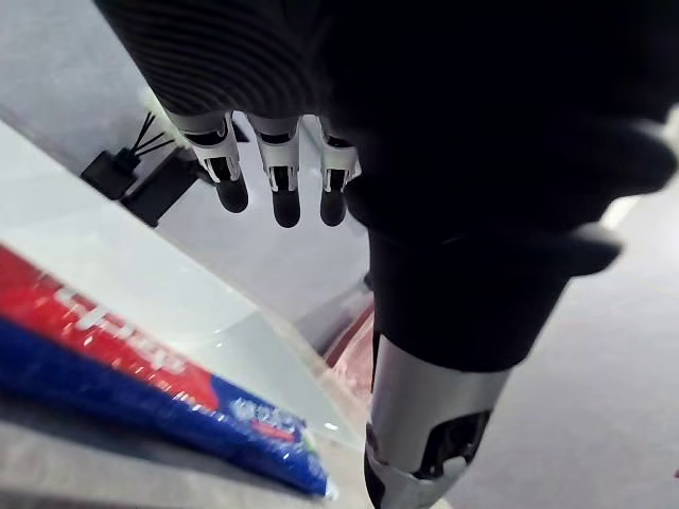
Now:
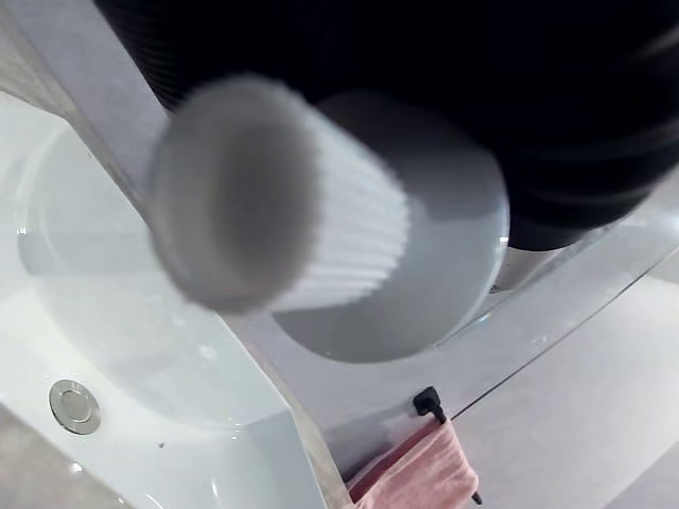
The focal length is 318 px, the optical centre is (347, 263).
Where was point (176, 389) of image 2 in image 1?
[150, 313]
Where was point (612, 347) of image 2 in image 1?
hidden
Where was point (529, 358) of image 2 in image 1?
hidden
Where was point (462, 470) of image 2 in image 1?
hidden
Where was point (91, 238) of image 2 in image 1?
[7, 192]
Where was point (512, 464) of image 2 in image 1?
hidden
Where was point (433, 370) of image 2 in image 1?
hidden
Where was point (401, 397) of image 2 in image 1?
[353, 280]
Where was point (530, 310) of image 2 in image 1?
hidden
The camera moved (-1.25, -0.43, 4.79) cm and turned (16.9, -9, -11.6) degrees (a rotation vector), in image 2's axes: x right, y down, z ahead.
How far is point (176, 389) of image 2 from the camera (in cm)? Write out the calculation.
In image 1: (150, 313)
Lens distortion: small
Corrected for the turn = (150, 313) rotated by (-16.9, 9, 11.6) degrees = (187, 370)
Disparity in y = 370 - 389 = -19 px
Pixels from centre = 370 - 263 = 107 px
Depth = (focal length · move down - pixels from centre · move ahead) / disparity = (318 · (-0.43) - 107 · 4.79) / (-19) = (-136.74 - 512.53) / (-19) = -649.27 / (-19) = 34.2 cm
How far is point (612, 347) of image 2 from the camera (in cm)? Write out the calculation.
In image 1: hidden, so can't triangulate
Depth ≈ 84.1 cm
